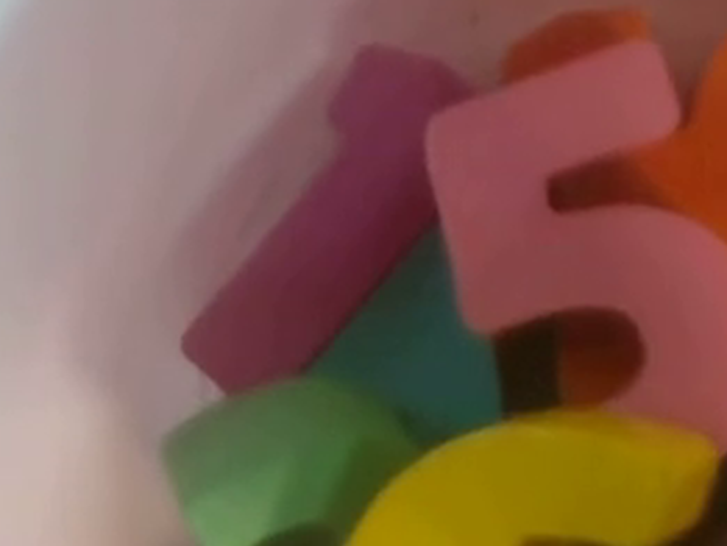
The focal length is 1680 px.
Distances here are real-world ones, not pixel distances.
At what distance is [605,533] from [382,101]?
0.044 meters

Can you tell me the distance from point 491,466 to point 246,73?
0.046 metres

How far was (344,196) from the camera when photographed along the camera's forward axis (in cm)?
15.1

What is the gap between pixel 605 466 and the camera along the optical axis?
0.430ft

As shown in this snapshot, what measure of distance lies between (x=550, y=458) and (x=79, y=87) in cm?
5.4

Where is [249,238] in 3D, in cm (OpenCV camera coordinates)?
(-1.1, -0.3, 16.5)

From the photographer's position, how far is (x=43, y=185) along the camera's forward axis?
0.499 feet

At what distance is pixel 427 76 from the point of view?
0.497 ft

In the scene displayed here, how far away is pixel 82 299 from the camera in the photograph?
0.518 ft

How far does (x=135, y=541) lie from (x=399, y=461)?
0.099 ft

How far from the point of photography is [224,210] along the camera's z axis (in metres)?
0.163

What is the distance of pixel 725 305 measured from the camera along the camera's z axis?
139 millimetres

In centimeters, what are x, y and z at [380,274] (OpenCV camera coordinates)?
(0.1, 0.0, 15.0)

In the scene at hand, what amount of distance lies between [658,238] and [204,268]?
0.150 ft

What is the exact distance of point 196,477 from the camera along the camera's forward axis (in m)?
0.147

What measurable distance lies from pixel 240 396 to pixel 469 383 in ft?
0.066

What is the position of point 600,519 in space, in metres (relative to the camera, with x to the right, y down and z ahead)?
(0.018, 0.019, 0.132)

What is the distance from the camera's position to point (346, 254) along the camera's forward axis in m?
0.150
